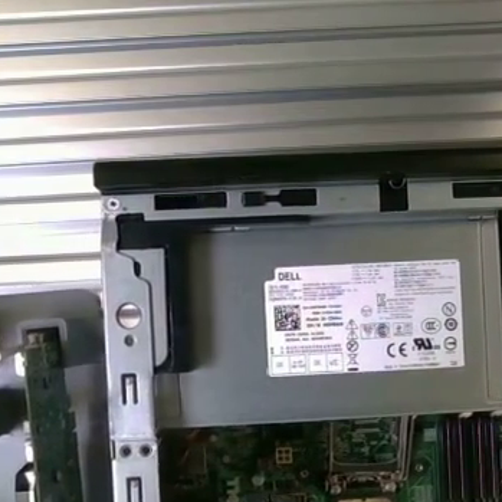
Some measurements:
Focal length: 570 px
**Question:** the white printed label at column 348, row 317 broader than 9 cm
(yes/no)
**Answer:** no

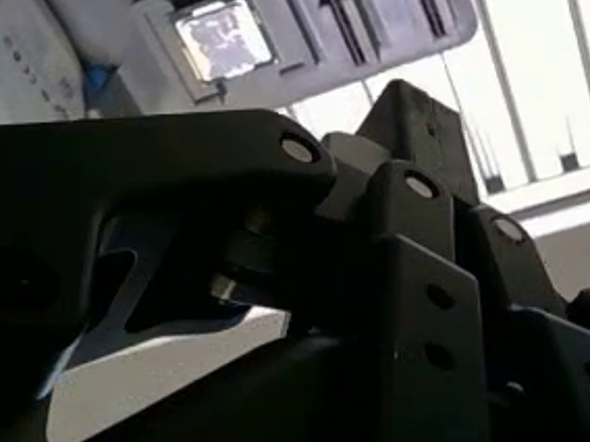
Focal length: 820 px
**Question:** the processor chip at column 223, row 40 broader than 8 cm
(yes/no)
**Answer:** no

